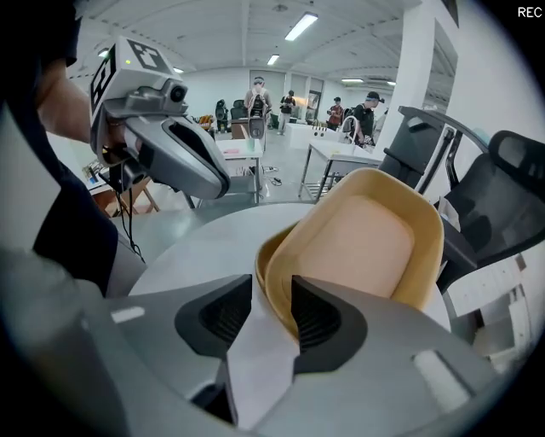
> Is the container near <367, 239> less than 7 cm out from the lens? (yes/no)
no
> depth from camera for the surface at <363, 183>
12.7 cm
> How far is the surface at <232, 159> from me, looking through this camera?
87.8 cm
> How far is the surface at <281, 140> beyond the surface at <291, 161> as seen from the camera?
103.7 cm
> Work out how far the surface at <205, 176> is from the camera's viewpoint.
10.2 cm
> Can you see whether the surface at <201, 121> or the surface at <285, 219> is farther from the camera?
the surface at <201, 121>
